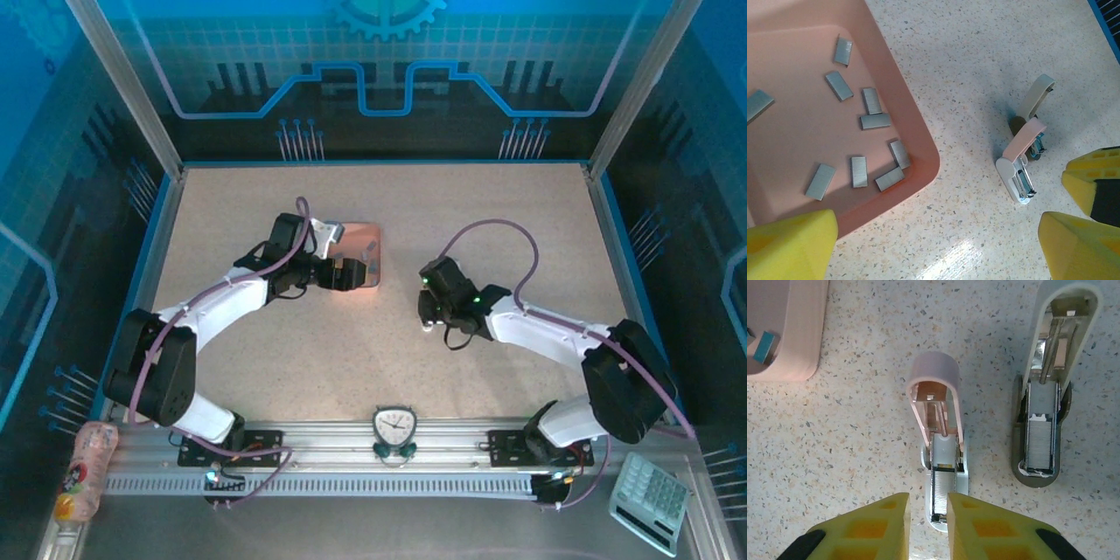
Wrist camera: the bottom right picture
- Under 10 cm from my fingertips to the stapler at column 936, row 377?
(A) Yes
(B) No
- A
